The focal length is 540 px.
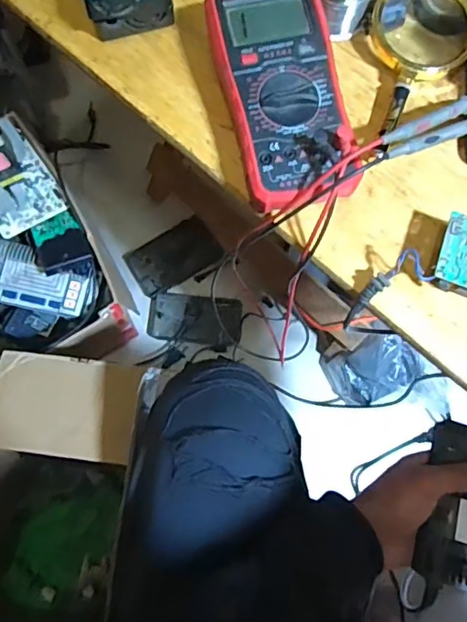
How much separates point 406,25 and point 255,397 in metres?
0.359

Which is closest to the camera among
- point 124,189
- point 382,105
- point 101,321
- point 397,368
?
point 382,105

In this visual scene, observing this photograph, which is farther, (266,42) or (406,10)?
(406,10)

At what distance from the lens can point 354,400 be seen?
87.8 centimetres

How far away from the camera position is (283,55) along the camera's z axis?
0.401 metres

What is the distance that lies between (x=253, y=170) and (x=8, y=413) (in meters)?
0.413

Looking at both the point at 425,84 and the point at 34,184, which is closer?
the point at 425,84

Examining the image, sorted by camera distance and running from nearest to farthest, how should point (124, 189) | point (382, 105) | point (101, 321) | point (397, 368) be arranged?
1. point (382, 105)
2. point (101, 321)
3. point (397, 368)
4. point (124, 189)

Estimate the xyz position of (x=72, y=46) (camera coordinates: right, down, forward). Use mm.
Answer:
(-142, -233, 465)

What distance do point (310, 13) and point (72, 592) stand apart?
0.708 metres

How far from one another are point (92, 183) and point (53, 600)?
0.672m

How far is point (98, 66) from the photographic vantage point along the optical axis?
45.8 cm

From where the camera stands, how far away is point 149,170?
0.961 m

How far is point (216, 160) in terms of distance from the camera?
0.435m

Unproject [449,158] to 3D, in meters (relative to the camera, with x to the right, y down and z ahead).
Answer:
(0.180, -0.127, 0.432)

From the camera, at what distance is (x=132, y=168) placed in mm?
1010

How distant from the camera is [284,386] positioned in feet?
3.116

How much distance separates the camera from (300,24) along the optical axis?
0.407 meters

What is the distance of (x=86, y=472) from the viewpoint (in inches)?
29.01

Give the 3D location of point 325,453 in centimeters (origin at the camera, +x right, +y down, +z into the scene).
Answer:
(13.7, 21.0, 80.7)

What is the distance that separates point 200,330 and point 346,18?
0.589 m

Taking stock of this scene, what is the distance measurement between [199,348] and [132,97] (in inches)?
21.43

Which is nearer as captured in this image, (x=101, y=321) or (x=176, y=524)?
(x=176, y=524)
